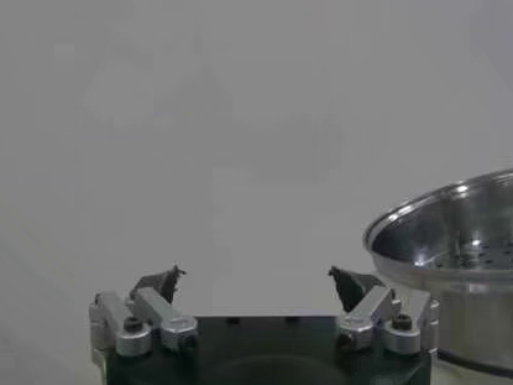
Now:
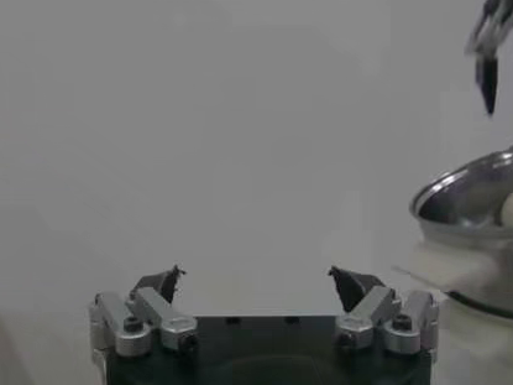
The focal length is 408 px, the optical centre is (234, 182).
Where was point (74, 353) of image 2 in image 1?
[26, 360]
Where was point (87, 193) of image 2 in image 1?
[47, 196]
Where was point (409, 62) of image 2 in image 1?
[382, 84]
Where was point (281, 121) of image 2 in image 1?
[250, 135]
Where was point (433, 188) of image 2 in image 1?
[389, 218]
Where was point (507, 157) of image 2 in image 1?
[463, 190]
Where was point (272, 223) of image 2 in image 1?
[236, 237]
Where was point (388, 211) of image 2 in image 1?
[353, 231]
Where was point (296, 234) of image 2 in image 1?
[259, 249]
